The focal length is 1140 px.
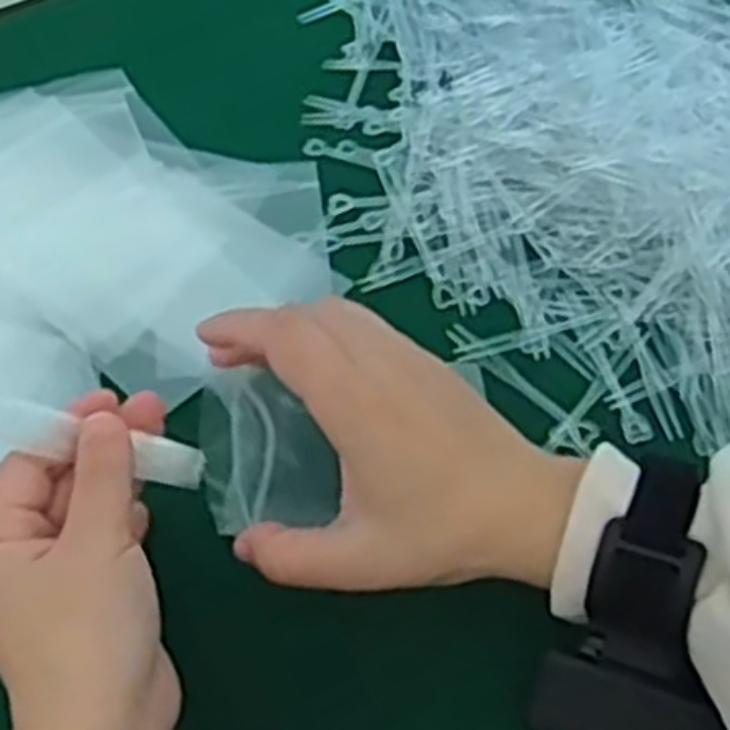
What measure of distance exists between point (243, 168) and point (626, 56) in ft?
0.664

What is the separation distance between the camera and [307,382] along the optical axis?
1.289 feet

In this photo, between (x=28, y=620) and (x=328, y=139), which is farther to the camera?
(x=328, y=139)

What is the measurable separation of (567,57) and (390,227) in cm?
13.1

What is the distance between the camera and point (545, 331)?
0.520 m

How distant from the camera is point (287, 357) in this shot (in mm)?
394

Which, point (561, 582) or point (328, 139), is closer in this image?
point (561, 582)

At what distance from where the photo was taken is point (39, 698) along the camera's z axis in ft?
1.181

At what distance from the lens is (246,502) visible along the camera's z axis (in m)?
0.423

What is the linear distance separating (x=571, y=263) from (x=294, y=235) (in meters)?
0.136

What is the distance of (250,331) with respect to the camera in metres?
0.399

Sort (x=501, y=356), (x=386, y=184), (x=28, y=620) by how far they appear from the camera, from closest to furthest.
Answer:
(x=28, y=620) → (x=501, y=356) → (x=386, y=184)

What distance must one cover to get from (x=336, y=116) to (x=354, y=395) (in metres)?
0.263

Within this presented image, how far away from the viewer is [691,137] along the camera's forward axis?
21.26 inches

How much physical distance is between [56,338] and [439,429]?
20.8cm

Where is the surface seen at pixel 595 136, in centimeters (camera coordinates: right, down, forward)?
(11.2, -11.1, 55.2)

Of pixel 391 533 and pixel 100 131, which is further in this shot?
pixel 100 131

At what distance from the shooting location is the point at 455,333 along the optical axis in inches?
20.55

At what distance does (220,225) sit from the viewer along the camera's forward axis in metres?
0.570

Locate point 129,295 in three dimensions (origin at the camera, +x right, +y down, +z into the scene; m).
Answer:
(-0.108, -0.032, 0.546)

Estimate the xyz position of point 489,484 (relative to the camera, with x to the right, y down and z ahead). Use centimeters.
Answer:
(4.3, 4.1, 39.0)

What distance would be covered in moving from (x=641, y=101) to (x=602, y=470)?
9.42 inches

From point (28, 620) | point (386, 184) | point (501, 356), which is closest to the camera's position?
point (28, 620)
